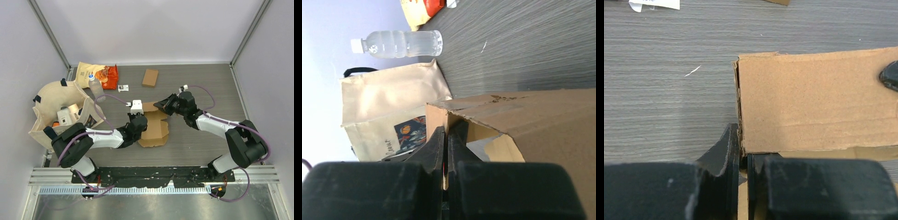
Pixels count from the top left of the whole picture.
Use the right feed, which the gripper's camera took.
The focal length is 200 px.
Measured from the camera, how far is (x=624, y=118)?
8.86 inches

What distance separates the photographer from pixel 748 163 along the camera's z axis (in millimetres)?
81

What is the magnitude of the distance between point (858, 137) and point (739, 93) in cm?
6.1

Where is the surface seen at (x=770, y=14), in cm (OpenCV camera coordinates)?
(3.0, -14.7, 30.8)

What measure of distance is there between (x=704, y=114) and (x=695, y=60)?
7.8 cm

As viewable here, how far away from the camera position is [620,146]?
214mm

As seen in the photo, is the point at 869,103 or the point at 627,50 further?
the point at 627,50

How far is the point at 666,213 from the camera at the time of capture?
2.9 cm

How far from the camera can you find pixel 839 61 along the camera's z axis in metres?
0.112

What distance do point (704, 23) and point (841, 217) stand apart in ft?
0.998

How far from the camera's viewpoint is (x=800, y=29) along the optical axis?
30.3 centimetres

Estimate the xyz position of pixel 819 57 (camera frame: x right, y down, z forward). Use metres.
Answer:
(0.038, -0.029, 0.113)

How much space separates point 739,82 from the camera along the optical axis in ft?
0.369

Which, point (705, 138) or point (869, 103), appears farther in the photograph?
point (705, 138)

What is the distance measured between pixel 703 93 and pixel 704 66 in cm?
3.9

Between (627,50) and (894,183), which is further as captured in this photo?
(627,50)

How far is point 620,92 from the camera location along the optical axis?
0.771 feet

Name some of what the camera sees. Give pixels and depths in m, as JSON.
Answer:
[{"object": "upright cardboard panel", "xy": [818, 102], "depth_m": 0.101}]
